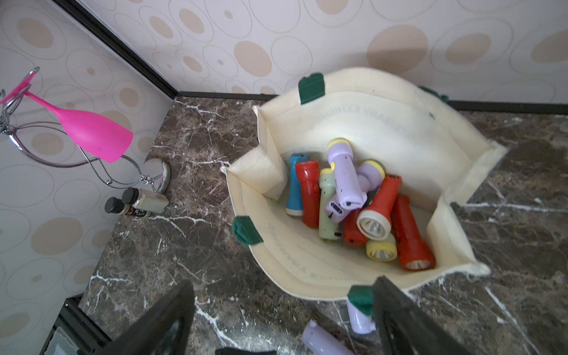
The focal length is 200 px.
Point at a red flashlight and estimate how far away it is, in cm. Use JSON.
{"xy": [306, 168], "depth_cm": 36.9}
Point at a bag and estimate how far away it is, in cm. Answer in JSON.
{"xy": [401, 128], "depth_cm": 27.3}
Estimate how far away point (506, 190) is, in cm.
33.9
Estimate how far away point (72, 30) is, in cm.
53.3
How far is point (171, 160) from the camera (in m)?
0.651
